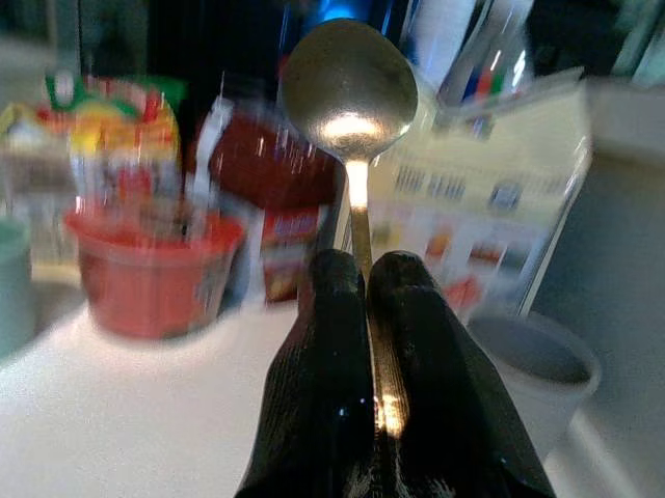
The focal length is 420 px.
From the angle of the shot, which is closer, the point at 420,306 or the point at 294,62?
the point at 420,306

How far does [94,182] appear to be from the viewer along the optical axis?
1.198 ft

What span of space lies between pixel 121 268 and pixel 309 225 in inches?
6.38

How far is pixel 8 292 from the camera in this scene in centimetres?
27.6

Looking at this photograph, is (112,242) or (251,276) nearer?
(112,242)

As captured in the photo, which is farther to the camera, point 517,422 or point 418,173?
point 418,173

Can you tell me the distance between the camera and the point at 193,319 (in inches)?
13.21

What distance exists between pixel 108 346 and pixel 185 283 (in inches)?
2.98

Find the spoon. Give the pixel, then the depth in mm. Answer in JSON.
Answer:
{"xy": [350, 93], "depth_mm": 129}

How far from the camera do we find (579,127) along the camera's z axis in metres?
0.273

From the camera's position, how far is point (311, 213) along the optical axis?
15.02 inches

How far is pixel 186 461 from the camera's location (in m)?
0.239

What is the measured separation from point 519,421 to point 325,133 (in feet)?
0.318

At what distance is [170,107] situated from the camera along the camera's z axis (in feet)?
1.428

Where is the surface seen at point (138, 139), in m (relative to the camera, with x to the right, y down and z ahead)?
(-0.175, -0.095, 0.380)

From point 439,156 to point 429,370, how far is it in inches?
9.42

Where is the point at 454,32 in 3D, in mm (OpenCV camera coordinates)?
(132, -226, 447)

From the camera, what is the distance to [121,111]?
41.2cm
